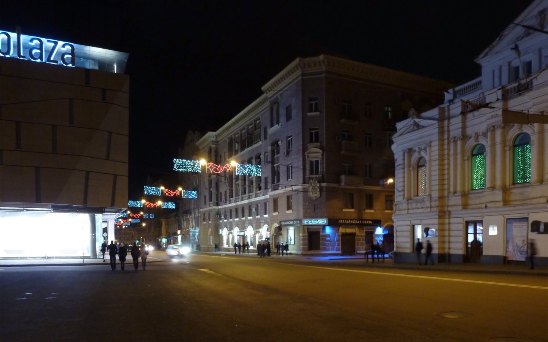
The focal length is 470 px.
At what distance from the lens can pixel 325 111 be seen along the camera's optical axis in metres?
45.3

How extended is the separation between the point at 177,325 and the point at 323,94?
37804 mm

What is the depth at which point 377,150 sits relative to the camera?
48.4 meters

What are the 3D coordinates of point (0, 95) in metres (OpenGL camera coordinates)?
(-20.91, 5.78, -35.69)

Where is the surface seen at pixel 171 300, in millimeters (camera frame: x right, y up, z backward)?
(-2950, -3730, -13469)

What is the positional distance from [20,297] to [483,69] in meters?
28.6

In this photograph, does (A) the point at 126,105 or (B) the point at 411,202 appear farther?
(A) the point at 126,105

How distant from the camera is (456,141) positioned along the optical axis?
95.9 feet

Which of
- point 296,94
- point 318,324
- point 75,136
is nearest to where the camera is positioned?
point 318,324

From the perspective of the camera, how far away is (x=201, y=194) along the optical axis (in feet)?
260

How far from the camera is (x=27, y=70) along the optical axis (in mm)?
36750

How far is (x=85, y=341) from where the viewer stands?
27.8 ft

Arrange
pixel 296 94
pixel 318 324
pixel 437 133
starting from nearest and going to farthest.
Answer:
pixel 318 324, pixel 437 133, pixel 296 94

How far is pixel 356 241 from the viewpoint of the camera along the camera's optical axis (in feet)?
153

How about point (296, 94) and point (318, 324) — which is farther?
point (296, 94)

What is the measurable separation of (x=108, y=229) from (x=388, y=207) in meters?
29.1

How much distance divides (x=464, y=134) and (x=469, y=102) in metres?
8.78

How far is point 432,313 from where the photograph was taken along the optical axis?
1044cm

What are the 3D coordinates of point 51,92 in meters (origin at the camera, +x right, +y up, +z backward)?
(-17.86, 6.30, -37.41)

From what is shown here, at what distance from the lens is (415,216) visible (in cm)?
3180

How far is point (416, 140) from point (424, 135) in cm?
89

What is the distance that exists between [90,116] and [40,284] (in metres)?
23.0

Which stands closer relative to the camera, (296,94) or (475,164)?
(475,164)
